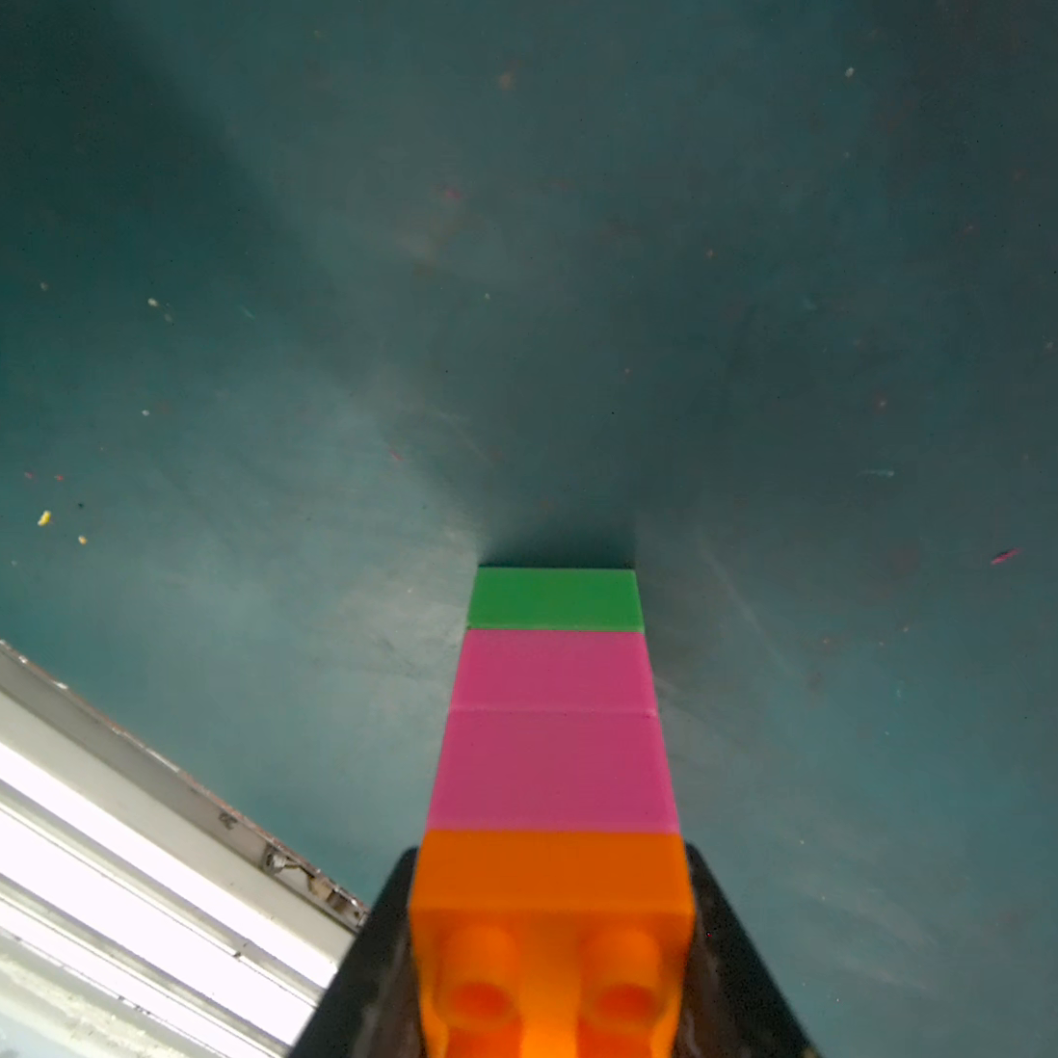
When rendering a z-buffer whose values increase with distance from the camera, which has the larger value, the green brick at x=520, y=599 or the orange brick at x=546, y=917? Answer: the green brick
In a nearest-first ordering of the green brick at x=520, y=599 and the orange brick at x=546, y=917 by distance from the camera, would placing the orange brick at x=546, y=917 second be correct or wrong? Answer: wrong
